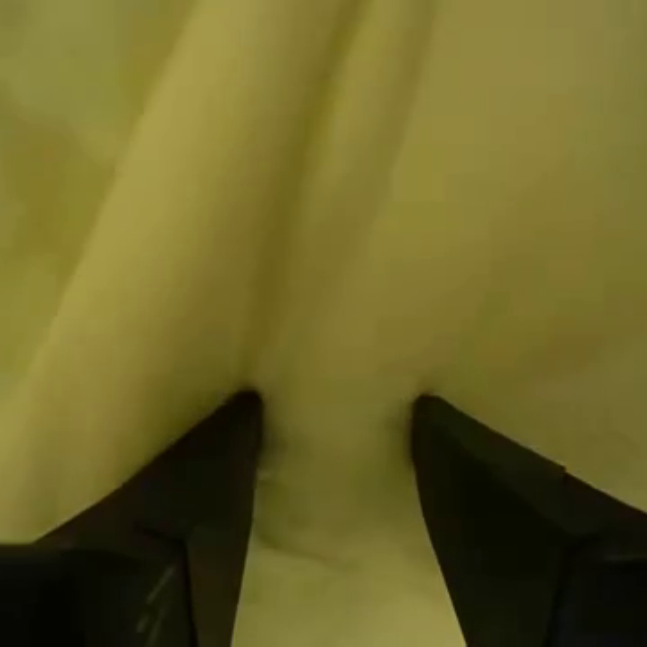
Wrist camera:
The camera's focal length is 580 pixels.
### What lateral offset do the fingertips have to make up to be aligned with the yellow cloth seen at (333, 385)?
Left: 0.2 centimetres

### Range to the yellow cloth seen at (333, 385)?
11.2 centimetres

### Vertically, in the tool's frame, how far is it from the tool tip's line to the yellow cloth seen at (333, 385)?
Up: 0.7 centimetres

